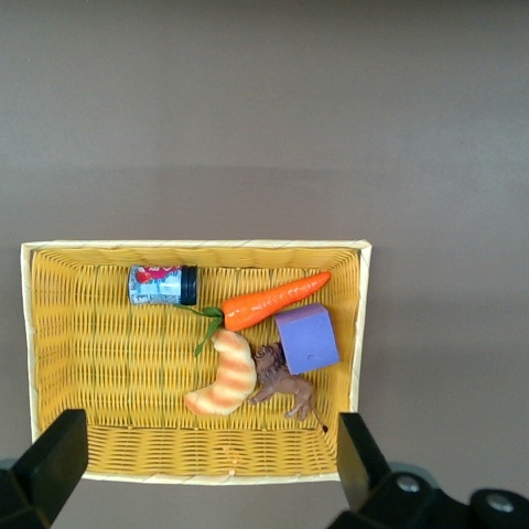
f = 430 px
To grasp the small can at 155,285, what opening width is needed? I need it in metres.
about 0.042 m
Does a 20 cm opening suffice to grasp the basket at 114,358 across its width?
no
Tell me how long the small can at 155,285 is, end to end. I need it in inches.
about 3.1 in
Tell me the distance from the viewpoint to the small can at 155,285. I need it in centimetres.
about 49.4 cm
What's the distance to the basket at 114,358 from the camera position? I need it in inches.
about 21.7 in
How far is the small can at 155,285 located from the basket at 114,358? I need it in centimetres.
about 13.1 cm
